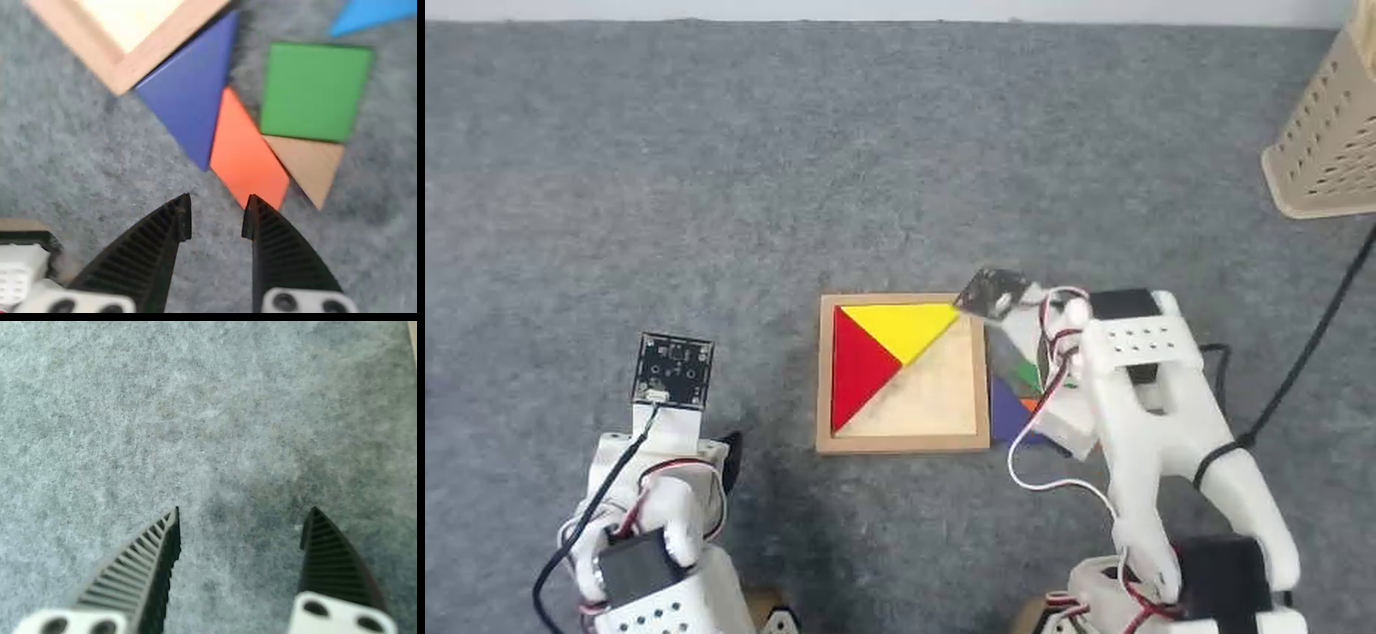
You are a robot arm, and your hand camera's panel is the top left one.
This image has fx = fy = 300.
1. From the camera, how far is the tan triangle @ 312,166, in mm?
132 millimeters
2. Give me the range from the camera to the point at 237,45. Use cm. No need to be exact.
12 centimeters
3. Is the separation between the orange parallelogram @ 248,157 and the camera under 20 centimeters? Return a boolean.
true
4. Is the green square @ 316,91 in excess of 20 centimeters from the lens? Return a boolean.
false
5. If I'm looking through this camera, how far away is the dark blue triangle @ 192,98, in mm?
118 millimeters
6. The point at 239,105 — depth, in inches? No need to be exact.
5 inches
